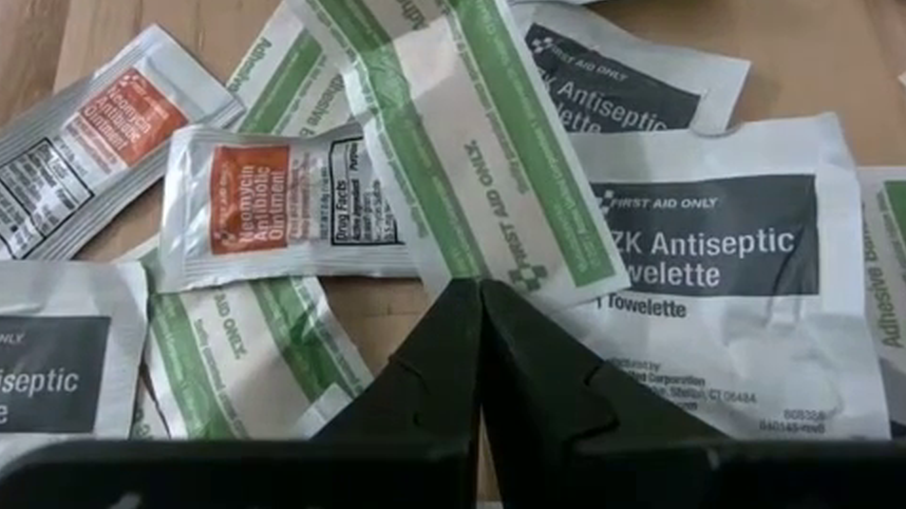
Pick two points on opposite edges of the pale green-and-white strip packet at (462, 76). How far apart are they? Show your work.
Physical size ≈ 3.2 cm
Endpoints: (364, 128), (522, 46)
Size in pixels = √((522 - 364)² + (128 - 46)²) = 178 px
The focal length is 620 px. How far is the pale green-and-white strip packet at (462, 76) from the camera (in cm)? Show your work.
Distance = focal length · physical size / size in pixels = 620 · 3.2 / 178 = 11.1 cm
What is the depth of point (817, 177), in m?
0.112
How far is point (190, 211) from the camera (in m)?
0.118
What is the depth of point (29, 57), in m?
0.135
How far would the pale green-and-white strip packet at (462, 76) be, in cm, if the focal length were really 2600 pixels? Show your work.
Distance = focal length · physical size / size in pixels = 2600 · 3.2 / 178 = 46.7 cm
